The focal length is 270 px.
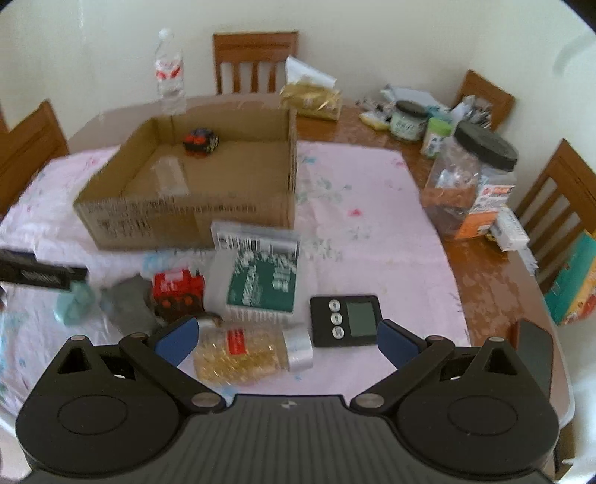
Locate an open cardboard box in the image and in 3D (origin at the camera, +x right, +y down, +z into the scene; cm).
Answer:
[179,220], at (-10.9, -3.5, 26.0)

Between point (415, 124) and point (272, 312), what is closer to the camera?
point (272, 312)

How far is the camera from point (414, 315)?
25.6 cm

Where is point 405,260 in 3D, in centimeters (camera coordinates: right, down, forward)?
(13.6, 0.6, 30.0)

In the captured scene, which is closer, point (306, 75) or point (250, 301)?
point (250, 301)

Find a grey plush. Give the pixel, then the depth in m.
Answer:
(129,305), 0.196 m

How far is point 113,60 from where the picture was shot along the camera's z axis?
93.7 centimetres

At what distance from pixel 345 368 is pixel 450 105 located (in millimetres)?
1610

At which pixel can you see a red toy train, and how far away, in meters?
[179,289], 0.235 meters

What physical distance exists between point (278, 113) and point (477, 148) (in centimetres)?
30.3

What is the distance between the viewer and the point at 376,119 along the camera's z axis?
0.54m

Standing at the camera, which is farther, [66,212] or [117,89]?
[117,89]

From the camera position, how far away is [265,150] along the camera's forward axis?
1.379ft

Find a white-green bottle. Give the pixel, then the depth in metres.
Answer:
[261, 276], 0.232 metres

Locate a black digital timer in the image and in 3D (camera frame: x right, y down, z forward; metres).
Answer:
(346, 320), at (0.053, 0.059, 0.244)

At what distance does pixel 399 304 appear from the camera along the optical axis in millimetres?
264

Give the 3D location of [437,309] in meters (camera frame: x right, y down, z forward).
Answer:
(0.159, 0.057, 0.260)

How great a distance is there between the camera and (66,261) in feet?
0.91

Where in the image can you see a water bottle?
(170, 78)

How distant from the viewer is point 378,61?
106.2cm

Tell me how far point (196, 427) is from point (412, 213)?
1.231 feet

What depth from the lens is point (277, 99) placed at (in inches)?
24.34

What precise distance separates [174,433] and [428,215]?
386 millimetres
